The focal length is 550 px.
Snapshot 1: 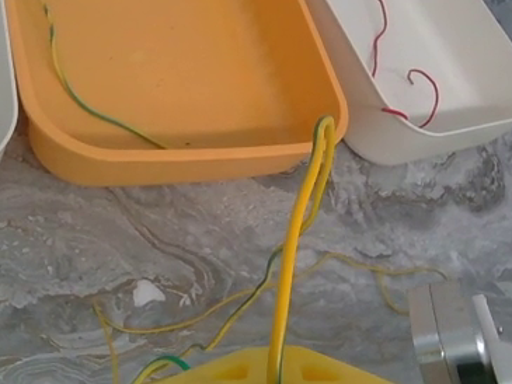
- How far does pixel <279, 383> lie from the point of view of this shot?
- 7.7 cm
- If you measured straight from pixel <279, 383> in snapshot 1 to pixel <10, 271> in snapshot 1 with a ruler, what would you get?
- 30.9 cm
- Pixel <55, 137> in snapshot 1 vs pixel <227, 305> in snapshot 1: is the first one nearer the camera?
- Yep
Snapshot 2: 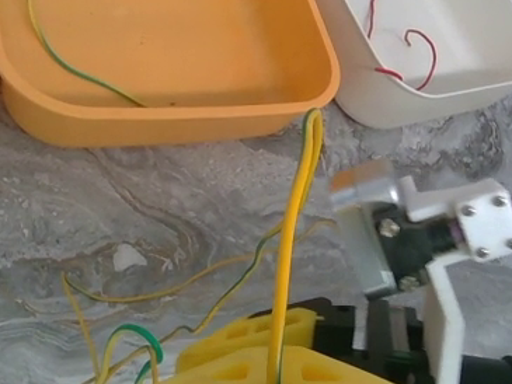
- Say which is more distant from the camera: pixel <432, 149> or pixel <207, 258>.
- Pixel <432, 149>
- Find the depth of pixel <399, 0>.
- 62.4 cm
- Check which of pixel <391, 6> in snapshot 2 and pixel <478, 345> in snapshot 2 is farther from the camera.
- Pixel <391, 6> in snapshot 2
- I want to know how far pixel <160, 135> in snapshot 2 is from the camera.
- 36.6 cm
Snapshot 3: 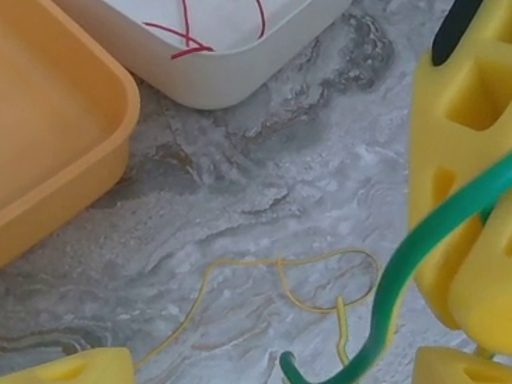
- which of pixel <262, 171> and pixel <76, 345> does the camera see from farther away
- Pixel <262, 171>
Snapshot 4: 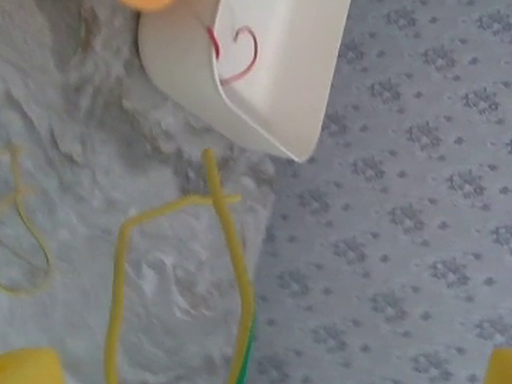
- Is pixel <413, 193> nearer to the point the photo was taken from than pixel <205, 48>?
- Nope
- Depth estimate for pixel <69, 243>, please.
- 39.1 cm
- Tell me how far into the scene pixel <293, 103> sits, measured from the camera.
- 60.7 cm
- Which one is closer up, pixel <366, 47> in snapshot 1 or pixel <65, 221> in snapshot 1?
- Pixel <65, 221> in snapshot 1
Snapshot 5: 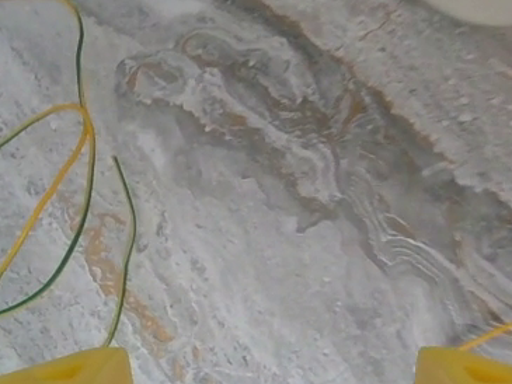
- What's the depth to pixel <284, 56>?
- 22.9 cm
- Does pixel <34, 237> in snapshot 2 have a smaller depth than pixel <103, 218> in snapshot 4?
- Yep
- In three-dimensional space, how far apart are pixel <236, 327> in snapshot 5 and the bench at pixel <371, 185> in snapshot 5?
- 7.9 cm
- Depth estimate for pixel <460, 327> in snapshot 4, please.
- 66.1 cm
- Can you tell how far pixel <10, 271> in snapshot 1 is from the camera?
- 34.3 cm
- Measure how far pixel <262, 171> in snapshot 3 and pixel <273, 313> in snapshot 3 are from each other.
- 11.4 cm
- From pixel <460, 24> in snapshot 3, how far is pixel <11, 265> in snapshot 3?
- 34.8 cm
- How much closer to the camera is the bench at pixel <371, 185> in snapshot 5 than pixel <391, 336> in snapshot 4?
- 45.9 cm
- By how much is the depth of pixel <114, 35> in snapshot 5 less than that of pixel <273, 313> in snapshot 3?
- 14.1 cm
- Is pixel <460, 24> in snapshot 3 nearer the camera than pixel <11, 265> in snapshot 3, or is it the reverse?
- Pixel <460, 24> in snapshot 3
